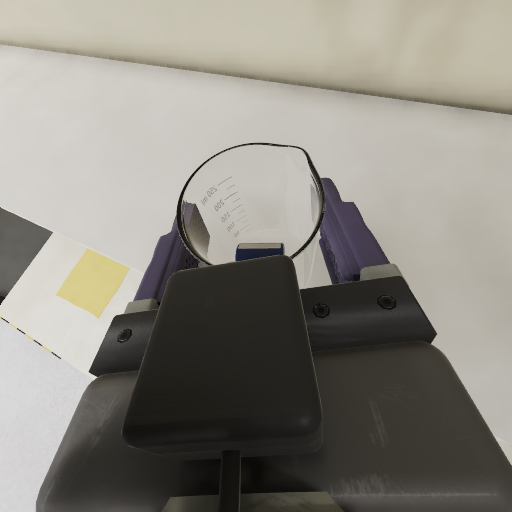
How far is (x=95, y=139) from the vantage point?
362 millimetres

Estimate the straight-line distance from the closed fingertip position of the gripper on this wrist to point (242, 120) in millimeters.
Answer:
229

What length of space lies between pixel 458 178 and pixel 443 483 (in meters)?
0.294

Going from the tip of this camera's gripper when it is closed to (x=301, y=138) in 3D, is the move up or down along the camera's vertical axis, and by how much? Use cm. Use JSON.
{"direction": "up", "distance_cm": 11.6}

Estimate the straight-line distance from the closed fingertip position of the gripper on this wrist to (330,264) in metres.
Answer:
0.061

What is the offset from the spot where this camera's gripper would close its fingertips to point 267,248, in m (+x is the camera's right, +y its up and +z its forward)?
(0.008, -0.024, 0.019)

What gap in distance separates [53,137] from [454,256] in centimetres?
56.0

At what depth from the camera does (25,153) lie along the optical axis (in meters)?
0.379

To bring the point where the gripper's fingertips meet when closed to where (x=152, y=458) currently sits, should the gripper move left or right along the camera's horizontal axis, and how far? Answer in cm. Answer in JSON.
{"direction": "left", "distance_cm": 2.2}

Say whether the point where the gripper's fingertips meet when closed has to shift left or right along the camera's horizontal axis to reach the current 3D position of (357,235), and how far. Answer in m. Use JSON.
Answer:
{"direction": "right", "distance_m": 0.042}

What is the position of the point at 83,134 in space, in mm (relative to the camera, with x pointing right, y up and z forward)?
(-266, 188, 371)

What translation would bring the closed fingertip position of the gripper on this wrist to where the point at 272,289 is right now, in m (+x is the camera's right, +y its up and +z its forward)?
(0.003, -0.036, -0.106)

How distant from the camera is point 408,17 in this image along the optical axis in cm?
23.1

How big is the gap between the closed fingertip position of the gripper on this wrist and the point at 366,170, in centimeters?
17.7

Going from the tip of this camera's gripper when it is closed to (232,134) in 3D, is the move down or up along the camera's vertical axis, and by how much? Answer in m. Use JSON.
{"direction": "up", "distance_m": 0.132}

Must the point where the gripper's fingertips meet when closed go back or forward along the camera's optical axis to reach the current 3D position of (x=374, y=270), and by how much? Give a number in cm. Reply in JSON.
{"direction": "back", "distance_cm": 7.1}

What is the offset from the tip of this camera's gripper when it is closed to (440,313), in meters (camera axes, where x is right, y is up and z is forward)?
(0.158, -0.079, 0.050)

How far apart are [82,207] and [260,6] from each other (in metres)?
0.324

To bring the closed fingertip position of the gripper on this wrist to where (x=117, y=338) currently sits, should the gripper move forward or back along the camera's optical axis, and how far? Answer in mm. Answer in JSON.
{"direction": "back", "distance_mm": 80}

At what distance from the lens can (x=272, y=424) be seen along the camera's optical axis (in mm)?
34
